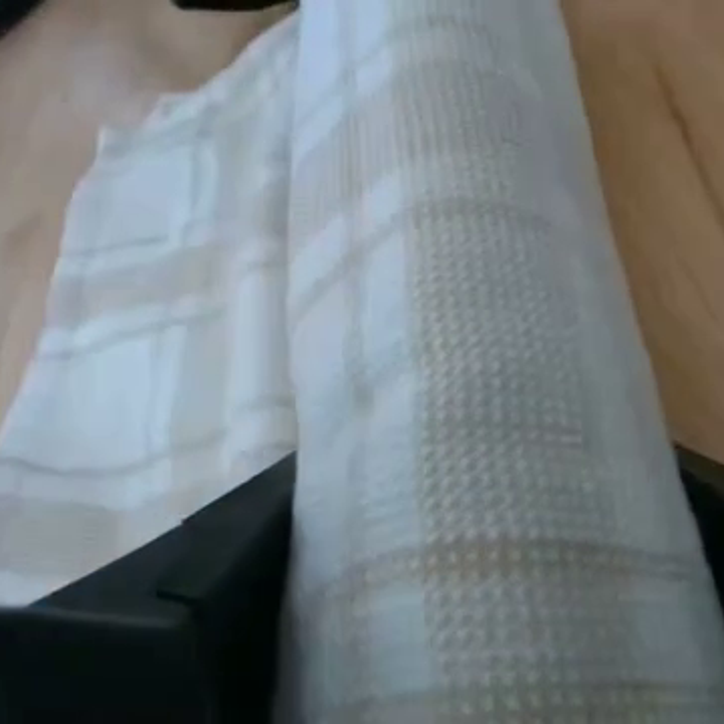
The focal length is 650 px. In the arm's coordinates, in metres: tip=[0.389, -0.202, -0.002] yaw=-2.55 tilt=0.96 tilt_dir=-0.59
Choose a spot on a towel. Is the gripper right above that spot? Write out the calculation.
Towel: at (336, 294)
Spot straight below the gripper: (490, 482)
Gap right in the image: about -0.009 m
Gap up in the image: about 0.019 m
Image right, in the arm's axes = (cos(yaw), sin(yaw)) = (cos(-2.55), sin(-2.55)) = (-0.830, -0.558)
Image up, in the arm's axes = (-sin(yaw), cos(yaw)) = (0.558, -0.830)
Move = gap right * image right + gap up * image up = -0.009 * (-0.830, -0.558) + 0.019 * (0.558, -0.830) = (0.018, -0.011) m
Target = tip + move = (0.389, -0.202) + (0.018, -0.011) = (0.407, -0.213) m
Distance to move = sqrt(0.018^2 + (-0.011)^2) = 0.021 m
Lined up (within 0.02 m)? 0.021 >= 0.02, so no
